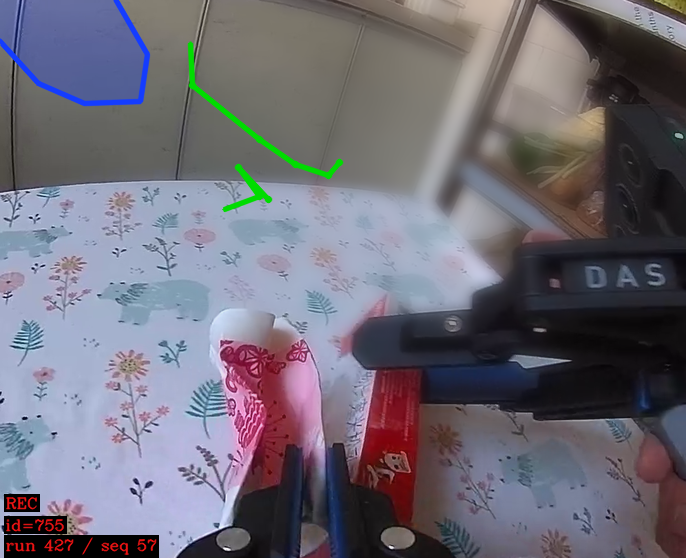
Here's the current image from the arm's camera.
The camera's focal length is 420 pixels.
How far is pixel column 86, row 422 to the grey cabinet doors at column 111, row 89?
~86.1 cm
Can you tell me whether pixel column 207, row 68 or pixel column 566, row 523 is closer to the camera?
The closer one is pixel column 566, row 523.
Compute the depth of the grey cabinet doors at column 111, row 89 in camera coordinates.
75.5 cm.
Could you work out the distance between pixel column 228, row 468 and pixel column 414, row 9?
The distance is about 132.8 cm.
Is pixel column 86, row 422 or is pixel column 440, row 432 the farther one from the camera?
The more distant is pixel column 440, row 432.
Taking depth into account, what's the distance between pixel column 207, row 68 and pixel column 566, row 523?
100.2 cm or so.
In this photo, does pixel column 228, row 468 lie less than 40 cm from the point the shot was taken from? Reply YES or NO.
YES
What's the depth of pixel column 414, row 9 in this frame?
About 109.1 cm from the camera.
